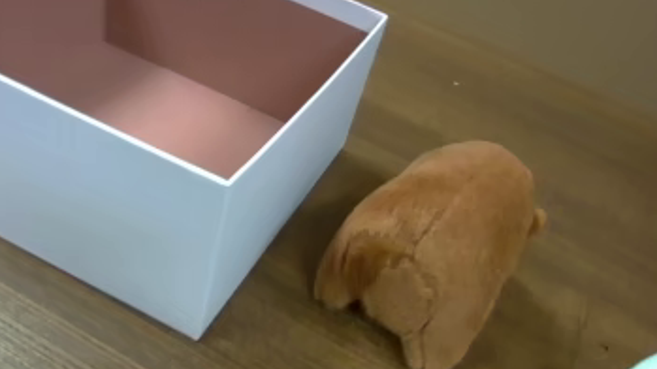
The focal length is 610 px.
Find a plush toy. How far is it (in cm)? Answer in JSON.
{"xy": [424, 251], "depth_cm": 25.3}
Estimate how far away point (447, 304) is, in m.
0.26
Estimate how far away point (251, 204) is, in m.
0.25
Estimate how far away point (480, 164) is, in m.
0.27
